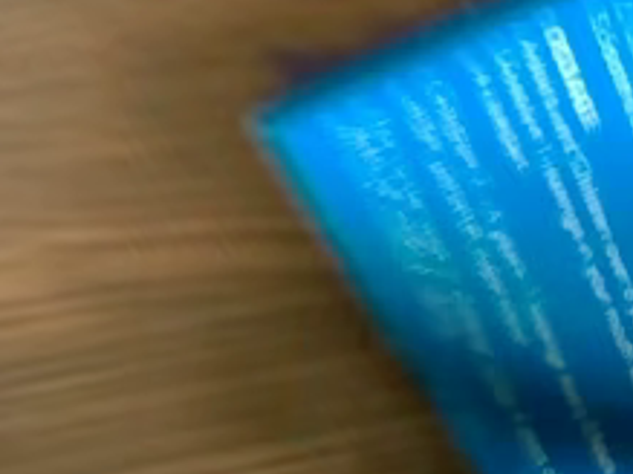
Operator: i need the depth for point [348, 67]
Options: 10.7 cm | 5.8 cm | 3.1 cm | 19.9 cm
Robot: 10.7 cm
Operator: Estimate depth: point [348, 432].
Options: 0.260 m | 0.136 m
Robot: 0.136 m
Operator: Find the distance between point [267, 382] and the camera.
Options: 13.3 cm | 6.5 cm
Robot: 13.3 cm
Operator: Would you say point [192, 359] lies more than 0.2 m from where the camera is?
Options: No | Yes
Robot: No
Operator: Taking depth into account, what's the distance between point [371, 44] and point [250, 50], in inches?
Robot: 0.6 in
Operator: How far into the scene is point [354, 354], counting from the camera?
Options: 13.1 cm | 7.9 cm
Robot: 13.1 cm
